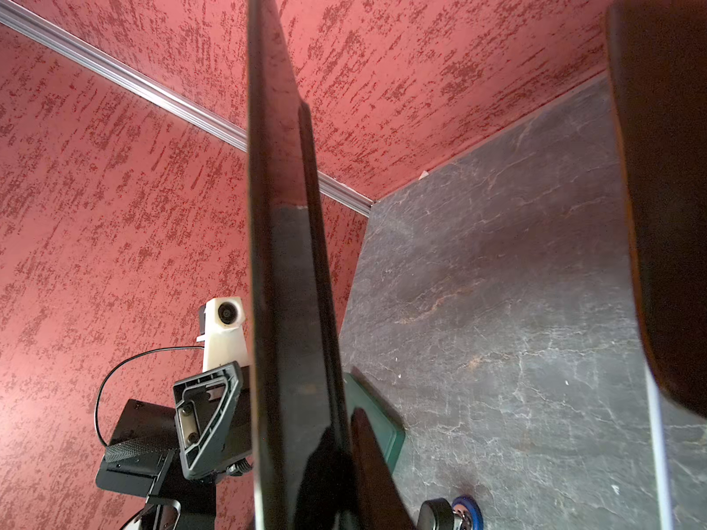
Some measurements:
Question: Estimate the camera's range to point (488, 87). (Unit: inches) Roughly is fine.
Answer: 19in

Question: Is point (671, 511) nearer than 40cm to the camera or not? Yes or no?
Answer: Yes

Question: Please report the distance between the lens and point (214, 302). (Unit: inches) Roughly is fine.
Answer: 11in

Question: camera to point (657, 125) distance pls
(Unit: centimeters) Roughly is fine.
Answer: 14cm

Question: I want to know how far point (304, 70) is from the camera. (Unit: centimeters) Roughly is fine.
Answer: 51cm

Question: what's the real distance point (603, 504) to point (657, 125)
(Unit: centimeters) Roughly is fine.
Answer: 28cm

